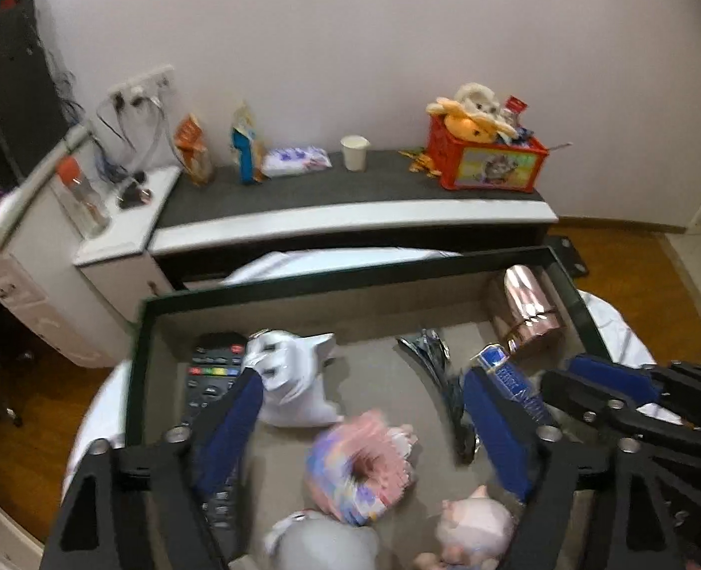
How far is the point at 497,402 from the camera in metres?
0.084

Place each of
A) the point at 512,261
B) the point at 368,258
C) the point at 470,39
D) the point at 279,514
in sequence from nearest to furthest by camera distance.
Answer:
the point at 279,514 → the point at 512,261 → the point at 368,258 → the point at 470,39

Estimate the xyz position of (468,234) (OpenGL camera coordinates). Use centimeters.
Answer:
(32.3, 13.9, -79.1)

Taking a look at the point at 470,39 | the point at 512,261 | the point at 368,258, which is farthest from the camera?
the point at 470,39

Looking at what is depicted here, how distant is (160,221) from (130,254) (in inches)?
5.59

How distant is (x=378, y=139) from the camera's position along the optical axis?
927 mm

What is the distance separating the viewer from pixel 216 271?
2.590 feet

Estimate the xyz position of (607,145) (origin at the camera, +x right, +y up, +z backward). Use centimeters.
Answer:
(115.2, 64.2, -91.5)

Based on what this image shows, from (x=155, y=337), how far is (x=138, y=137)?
95.7 cm

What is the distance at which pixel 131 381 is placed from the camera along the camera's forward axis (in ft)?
0.441

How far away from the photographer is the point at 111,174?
78.9 cm

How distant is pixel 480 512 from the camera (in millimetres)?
107

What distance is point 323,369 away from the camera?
0.629 ft

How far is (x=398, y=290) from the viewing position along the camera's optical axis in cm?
19.1

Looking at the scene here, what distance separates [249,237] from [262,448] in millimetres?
616

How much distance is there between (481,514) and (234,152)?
0.902m

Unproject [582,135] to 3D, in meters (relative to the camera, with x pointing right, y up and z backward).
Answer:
(0.957, 0.631, -0.894)

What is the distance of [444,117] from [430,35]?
0.904 ft

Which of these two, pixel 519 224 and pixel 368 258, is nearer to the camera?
pixel 368 258

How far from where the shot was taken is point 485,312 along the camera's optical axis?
209mm

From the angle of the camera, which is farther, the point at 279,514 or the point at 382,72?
the point at 382,72

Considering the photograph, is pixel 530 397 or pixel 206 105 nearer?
pixel 530 397

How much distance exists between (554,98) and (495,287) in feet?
3.626
